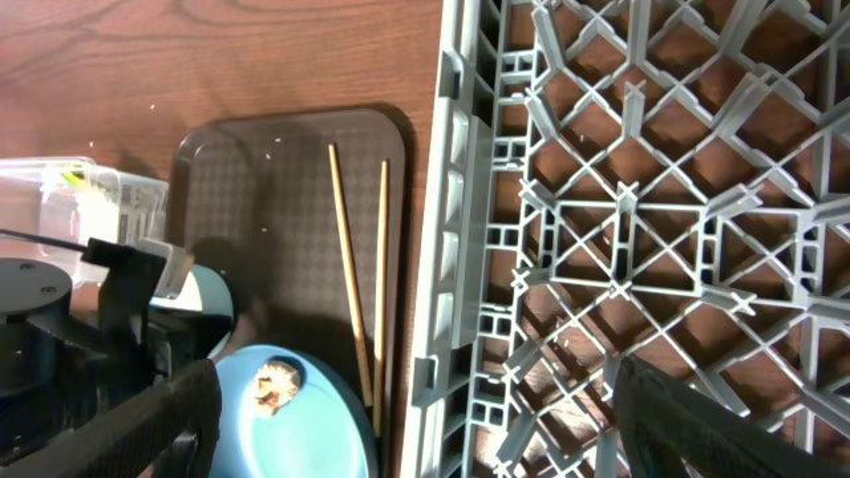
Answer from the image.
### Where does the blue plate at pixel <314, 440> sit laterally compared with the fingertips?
Looks like 0.099 m left.

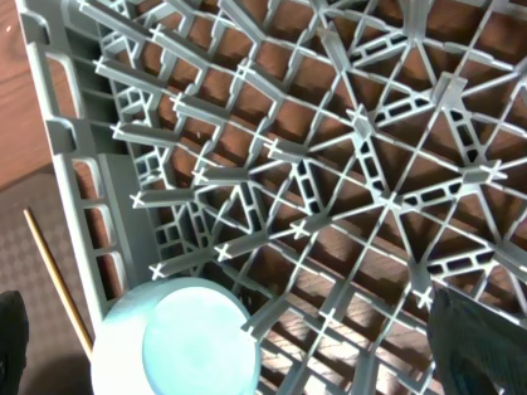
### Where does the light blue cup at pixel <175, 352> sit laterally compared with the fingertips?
Looks like 0.036 m left.

